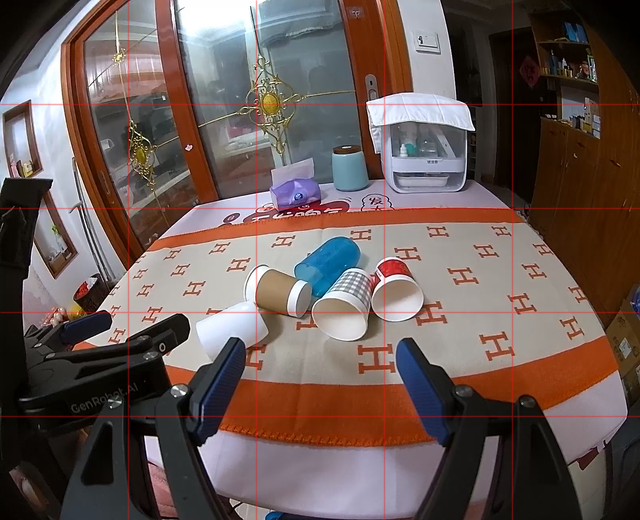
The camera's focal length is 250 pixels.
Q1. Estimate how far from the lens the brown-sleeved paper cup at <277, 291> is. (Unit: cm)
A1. Approximately 33.2 centimetres.

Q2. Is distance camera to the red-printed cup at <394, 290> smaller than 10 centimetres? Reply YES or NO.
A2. NO.

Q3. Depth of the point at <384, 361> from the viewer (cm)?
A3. Approximately 28.3 centimetres.

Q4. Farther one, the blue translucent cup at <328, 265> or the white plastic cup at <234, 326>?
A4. The blue translucent cup.

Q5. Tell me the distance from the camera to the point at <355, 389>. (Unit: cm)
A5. Approximately 25.9 centimetres.

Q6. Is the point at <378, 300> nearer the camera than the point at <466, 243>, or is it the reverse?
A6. The point at <378, 300>.

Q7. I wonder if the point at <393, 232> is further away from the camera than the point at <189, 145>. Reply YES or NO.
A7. NO.

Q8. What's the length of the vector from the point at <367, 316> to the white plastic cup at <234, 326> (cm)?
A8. Approximately 16.9 centimetres.

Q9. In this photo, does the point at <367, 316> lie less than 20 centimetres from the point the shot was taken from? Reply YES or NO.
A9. NO.

